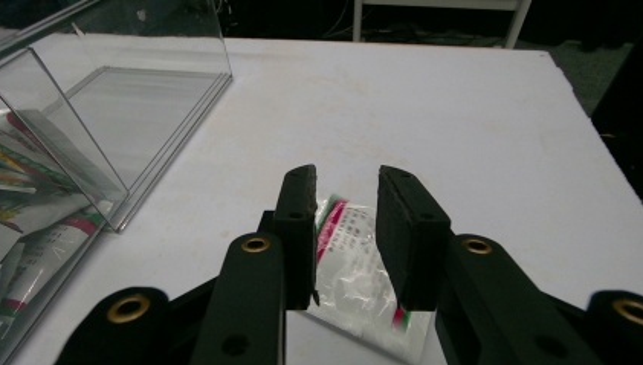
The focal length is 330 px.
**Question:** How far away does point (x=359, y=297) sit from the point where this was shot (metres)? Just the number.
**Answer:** 0.169

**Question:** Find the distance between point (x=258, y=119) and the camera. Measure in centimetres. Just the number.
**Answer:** 27.7

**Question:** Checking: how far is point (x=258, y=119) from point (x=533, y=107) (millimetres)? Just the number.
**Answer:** 231

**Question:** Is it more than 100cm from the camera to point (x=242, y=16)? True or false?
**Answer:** True.

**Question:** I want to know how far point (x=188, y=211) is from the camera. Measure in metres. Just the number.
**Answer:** 0.212

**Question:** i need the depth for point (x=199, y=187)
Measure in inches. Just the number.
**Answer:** 8.9

